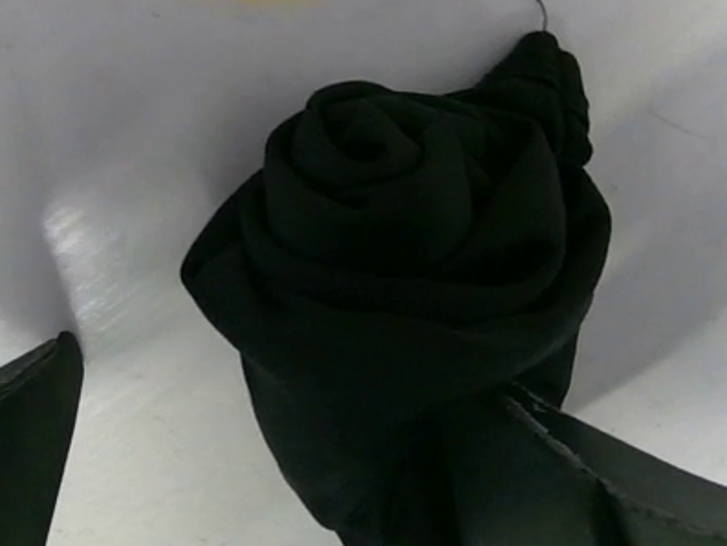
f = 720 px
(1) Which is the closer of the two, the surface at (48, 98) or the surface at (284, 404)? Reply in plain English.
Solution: Of the two, the surface at (48, 98) and the surface at (284, 404), the one nearest the camera is the surface at (48, 98).
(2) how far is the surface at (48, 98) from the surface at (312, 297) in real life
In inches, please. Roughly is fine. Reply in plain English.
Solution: The segment joining the surface at (312, 297) and the surface at (48, 98) has a length of 2 inches.
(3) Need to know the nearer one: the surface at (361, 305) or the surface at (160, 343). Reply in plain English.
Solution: Of the surface at (361, 305) and the surface at (160, 343), nearest the camera position is the surface at (361, 305).
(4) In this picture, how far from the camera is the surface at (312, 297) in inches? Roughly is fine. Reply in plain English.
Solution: The distance from the camera to the surface at (312, 297) comes out to 5 inches.
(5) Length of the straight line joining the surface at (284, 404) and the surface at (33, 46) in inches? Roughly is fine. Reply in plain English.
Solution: The surface at (33, 46) lies at a distance from the surface at (284, 404) of about 3 inches.
